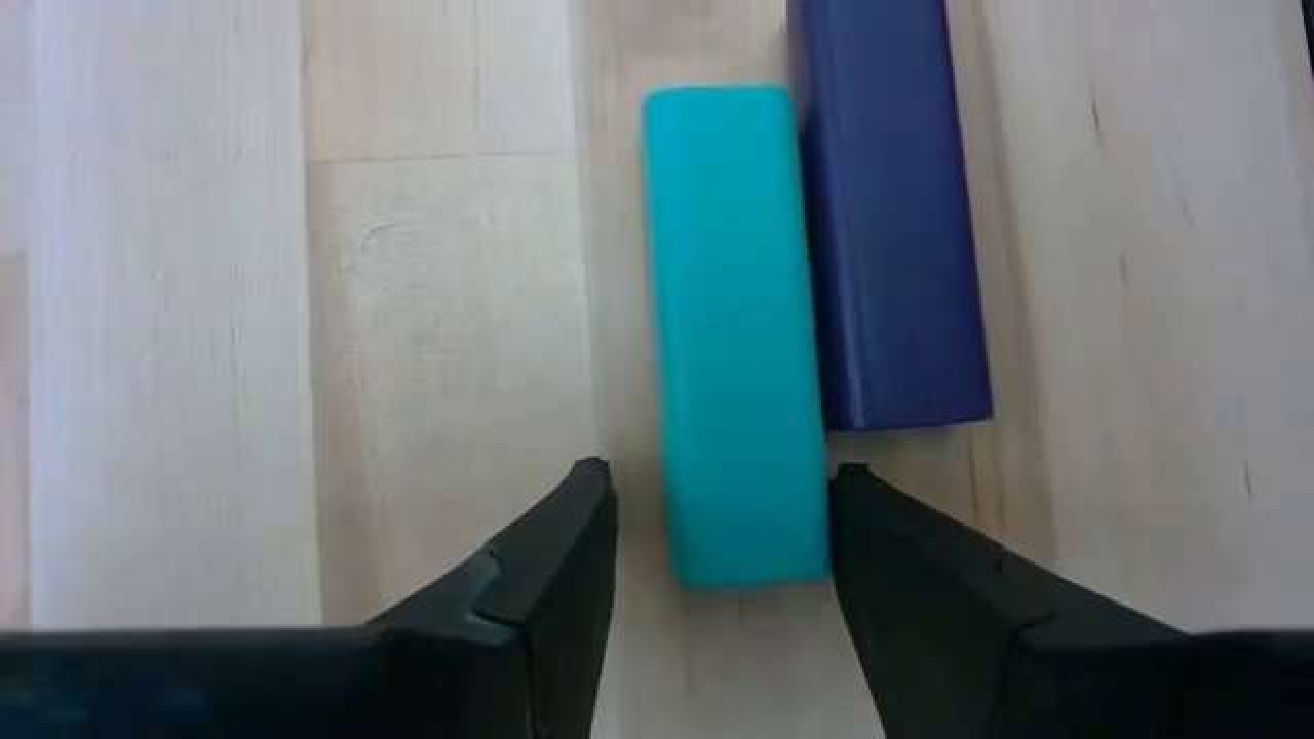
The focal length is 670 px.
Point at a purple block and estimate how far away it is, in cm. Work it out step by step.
Location: (885, 206)
Edges: (807, 219), (968, 203)
Apparent size = √((968 - 807)² + (219 - 203)²) = 162 px
Actual size ≈ 2.5 cm
Distance = focal length · actual size / apparent size = 670 · 2.5 / 162 = 10.3 cm
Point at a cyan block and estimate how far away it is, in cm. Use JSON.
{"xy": [733, 327], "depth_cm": 9.9}
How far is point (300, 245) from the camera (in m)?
0.11
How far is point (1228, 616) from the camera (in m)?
0.12
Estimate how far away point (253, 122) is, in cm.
10.9
